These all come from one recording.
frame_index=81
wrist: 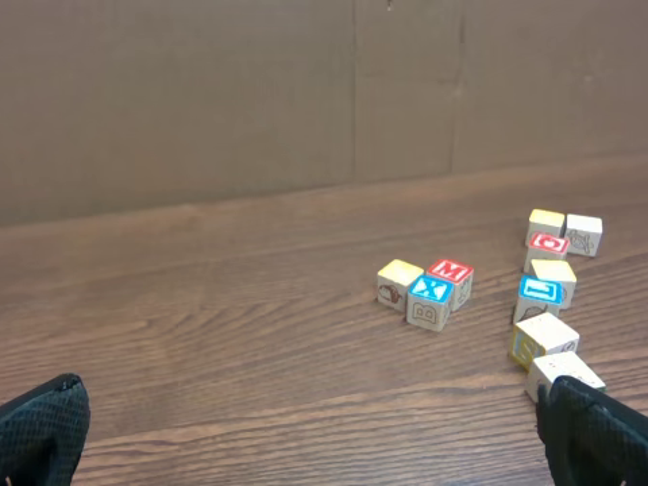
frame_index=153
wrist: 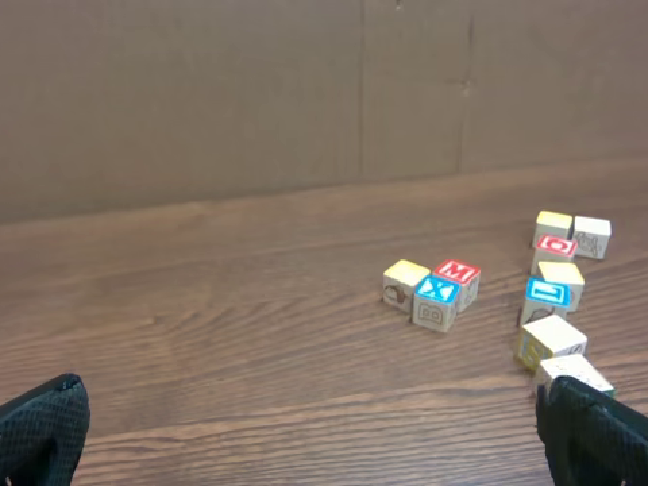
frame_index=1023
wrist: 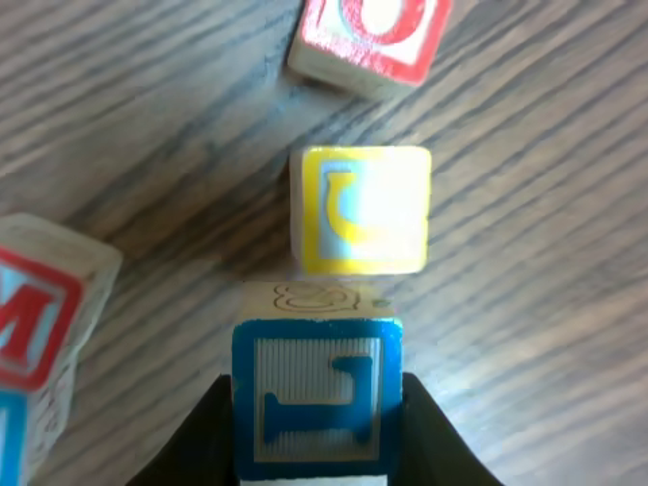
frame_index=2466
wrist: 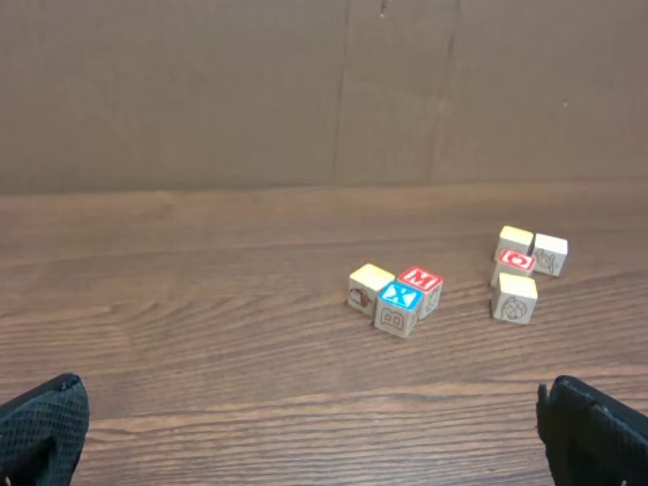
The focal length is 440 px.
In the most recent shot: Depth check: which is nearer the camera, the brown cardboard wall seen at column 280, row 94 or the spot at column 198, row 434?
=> the spot at column 198, row 434
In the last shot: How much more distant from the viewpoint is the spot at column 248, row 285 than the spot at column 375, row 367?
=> roughly 8.2 centimeters
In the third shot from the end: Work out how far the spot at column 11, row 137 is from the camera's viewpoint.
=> roughly 54.0 centimeters
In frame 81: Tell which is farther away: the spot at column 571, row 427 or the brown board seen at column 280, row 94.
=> the brown board seen at column 280, row 94
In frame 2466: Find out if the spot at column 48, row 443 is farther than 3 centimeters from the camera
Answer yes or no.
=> yes
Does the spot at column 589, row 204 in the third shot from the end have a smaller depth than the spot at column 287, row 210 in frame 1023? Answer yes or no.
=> no
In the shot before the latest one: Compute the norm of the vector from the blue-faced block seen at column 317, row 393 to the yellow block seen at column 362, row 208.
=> roughly 4.4 centimeters
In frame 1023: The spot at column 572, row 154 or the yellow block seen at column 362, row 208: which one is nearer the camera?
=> the yellow block seen at column 362, row 208
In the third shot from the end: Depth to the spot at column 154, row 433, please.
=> roughly 28.5 centimeters
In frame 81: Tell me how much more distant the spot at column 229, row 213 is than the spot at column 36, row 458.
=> roughly 50.3 centimeters
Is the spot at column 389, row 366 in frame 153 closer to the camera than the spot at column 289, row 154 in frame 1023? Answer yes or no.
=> no
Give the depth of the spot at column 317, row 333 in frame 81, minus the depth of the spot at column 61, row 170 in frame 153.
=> -20.4 centimeters
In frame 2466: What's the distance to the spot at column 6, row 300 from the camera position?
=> roughly 37.1 centimeters
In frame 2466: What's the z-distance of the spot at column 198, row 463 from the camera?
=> roughly 25.5 centimeters
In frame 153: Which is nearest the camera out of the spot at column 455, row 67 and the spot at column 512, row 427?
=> the spot at column 512, row 427
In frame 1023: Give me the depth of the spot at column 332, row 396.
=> roughly 7.6 centimeters
